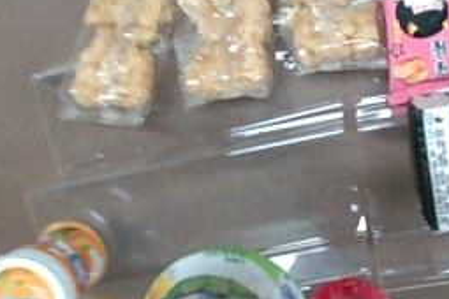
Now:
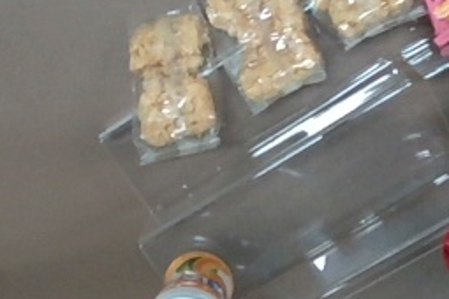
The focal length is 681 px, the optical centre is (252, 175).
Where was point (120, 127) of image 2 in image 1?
[57, 74]
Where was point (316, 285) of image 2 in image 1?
hidden
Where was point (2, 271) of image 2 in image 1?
out of view
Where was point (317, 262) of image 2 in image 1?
hidden
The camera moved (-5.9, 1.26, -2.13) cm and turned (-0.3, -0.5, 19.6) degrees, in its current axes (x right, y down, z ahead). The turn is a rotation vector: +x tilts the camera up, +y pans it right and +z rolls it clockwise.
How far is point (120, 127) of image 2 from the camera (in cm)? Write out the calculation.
Match in image 1: (57, 74)
Lens distortion: small
Without the rotation = (57, 74) rotated by (0.3, 0.5, -19.6) degrees = (40, 141)
Shift in x = 40 − 120 = -80 px
Pixels from centre = 40 − 252 = -212 px
Depth = (focal length × move right − pixels from centre × move ahead) / shift = (681 × (-5.9) − (-212) × (-2.13)) / (-80) = (-4017.9 − 451.56) / (-80) = -4469.46 / (-80) = 55.9 cm
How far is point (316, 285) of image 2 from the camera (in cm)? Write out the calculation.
Match in image 1: hidden, so can't triangulate
Depth by eye ≈ 58.2 cm
